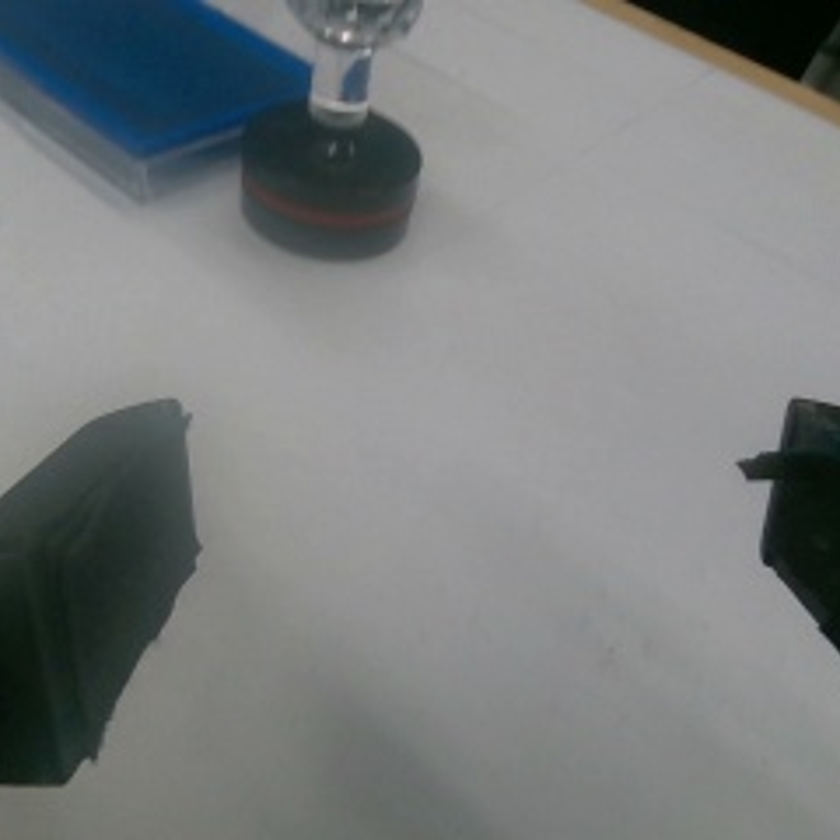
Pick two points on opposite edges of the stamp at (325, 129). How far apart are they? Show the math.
Actual size ≈ 4.4 cm
Edge pixels: (246, 129), (400, 129)
Size in the image = 400 - 246 = 154 px
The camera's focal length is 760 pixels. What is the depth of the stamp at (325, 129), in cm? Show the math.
Depth = focal length × actual size / size in the image = 760 × 4.4 / 154 = 21.7 cm
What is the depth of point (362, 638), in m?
0.147
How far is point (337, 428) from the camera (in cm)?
18.1
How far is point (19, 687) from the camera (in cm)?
6.6
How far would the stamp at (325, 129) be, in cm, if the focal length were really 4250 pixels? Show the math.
Depth = focal length × actual size / size in the image = 4250 × 4.4 / 154 = 121.4 cm
